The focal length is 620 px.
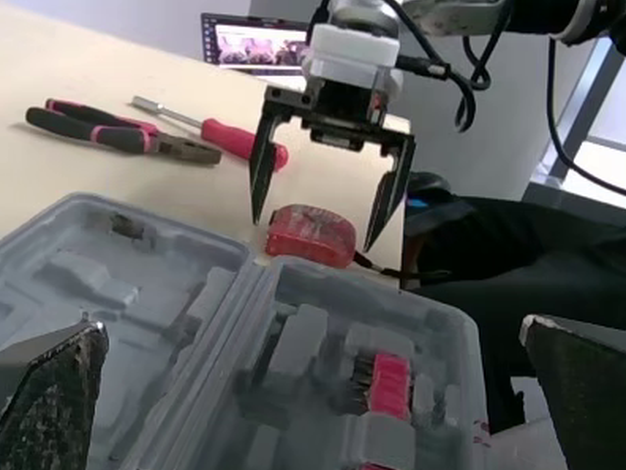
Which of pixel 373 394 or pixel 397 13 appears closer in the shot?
pixel 373 394

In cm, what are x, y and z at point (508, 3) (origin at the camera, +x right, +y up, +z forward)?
(12.2, 14.3, 40.8)

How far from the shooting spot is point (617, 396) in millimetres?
80

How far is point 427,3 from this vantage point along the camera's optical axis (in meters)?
0.40

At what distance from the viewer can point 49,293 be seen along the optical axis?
27.8 cm

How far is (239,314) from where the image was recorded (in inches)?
11.67

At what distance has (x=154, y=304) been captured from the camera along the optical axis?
292 mm

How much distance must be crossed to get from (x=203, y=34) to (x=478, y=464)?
82.5 centimetres

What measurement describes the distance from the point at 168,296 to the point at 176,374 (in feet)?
0.20

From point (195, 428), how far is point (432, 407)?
11.3cm

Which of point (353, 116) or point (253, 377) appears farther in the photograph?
point (353, 116)

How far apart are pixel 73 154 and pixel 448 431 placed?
32.2 centimetres

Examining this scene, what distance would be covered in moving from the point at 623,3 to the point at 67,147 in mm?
382

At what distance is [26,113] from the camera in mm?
487

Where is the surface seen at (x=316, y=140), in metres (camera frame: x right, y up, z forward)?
(0.003, 0.060, 0.405)

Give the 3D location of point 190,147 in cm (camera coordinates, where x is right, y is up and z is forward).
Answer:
(-9.4, 6.7, 48.3)

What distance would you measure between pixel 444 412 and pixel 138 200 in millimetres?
237

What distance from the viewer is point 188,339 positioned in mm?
274

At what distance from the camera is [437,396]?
0.961 feet

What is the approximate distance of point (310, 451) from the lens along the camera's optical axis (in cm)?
24.3
